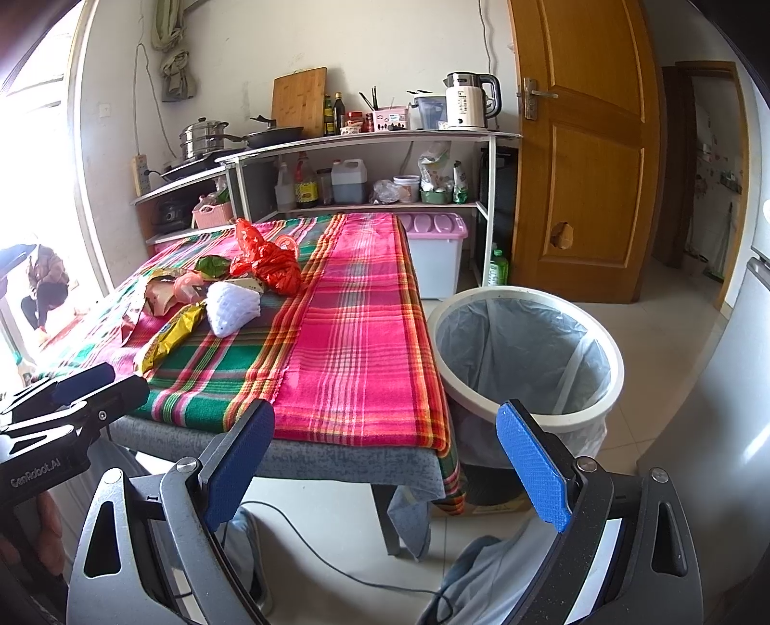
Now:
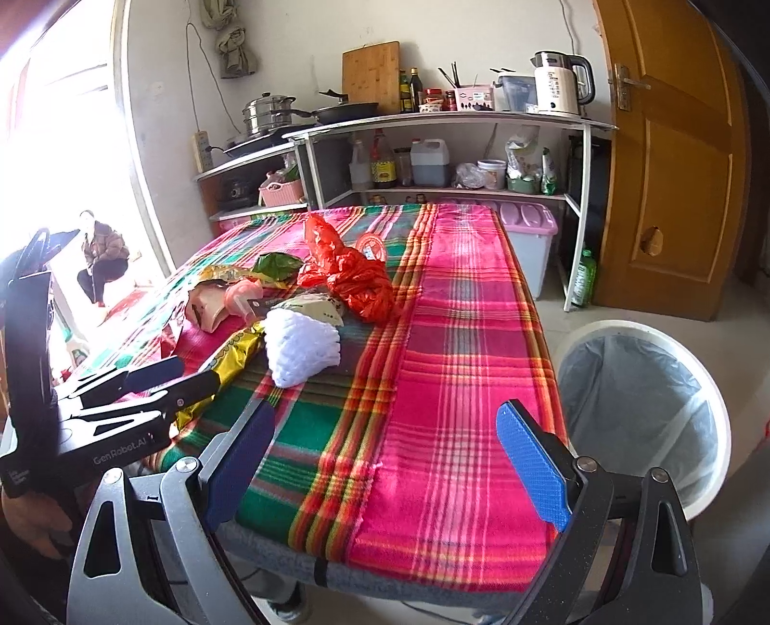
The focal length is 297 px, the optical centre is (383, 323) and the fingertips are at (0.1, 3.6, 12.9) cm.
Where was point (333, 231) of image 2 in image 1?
[257, 232]
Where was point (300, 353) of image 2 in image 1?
[232, 306]
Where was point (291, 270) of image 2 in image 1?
[225, 268]
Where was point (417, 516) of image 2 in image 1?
[313, 396]
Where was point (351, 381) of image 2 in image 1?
[269, 329]
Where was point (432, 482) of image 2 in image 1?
[324, 376]
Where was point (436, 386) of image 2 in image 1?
[329, 325]
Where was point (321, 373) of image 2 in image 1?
[248, 324]
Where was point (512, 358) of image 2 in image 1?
[388, 306]
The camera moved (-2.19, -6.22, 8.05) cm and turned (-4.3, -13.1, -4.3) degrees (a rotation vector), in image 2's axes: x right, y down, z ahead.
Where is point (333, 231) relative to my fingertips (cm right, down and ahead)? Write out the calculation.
Same point in image 1: (257, 232)
Lens distortion: too large to triangulate
Estimated depth ≈ 26.6 cm
Right of the camera ≈ -4.6 cm
Down from the camera ≈ -8.6 cm
Offset = (right, down, depth) − fingertips = (-4.6, -8.6, 26.6) − (0.1, 3.6, 12.9) = (-4.7, -12.2, 13.7) cm
Between the fingers? no
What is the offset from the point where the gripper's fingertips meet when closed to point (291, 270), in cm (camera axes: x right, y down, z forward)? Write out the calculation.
Same point in image 1: (225, 268)
Lens distortion: too large to triangulate
Estimated depth ≈ 34.8 cm
Right of the camera ≈ -11.2 cm
Down from the camera ≈ -6.5 cm
Offset = (right, down, depth) − fingertips = (-11.2, -6.5, 34.8) − (0.1, 3.6, 12.9) = (-11.3, -10.1, 21.9) cm
Between the fingers? no
